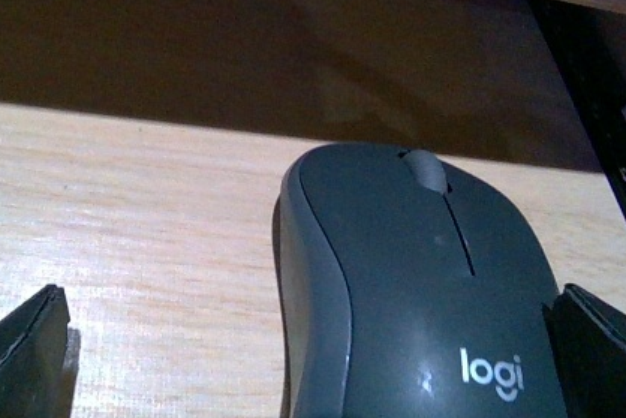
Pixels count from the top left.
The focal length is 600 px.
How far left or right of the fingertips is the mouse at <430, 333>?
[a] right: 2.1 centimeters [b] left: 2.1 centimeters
[a]
